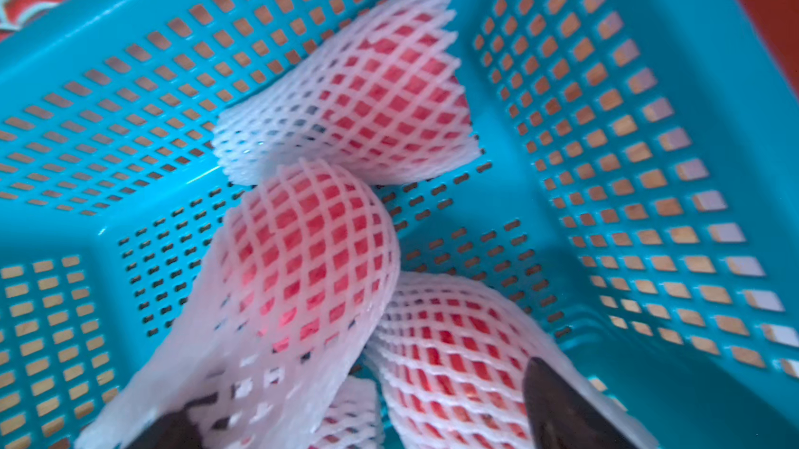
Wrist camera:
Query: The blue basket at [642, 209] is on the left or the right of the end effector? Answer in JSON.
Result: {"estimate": "right"}
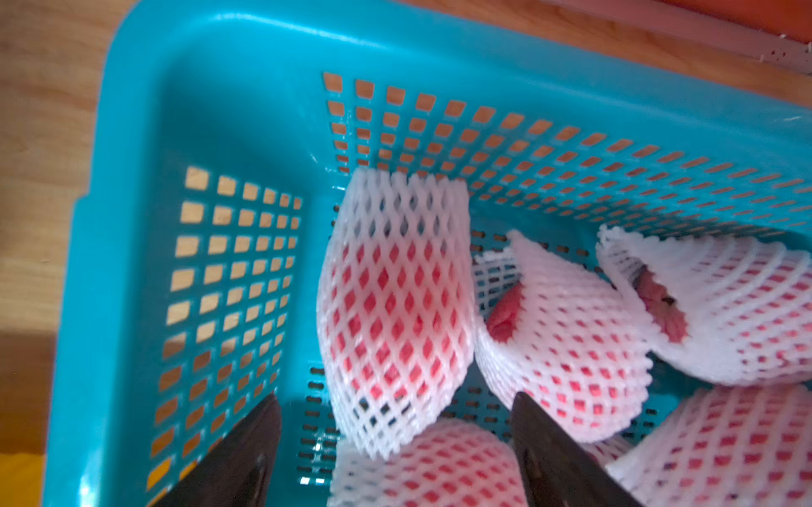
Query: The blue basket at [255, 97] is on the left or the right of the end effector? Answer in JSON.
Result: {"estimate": "left"}
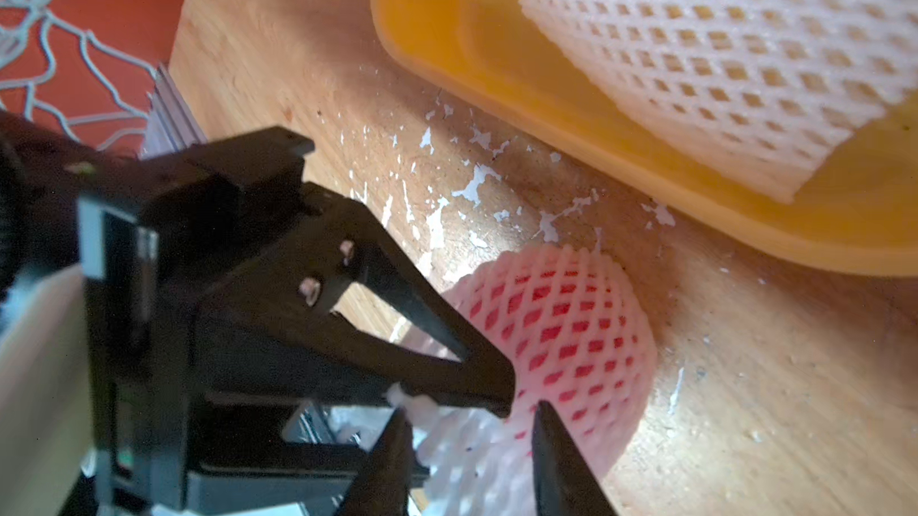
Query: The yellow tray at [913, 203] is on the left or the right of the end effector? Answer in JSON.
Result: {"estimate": "right"}
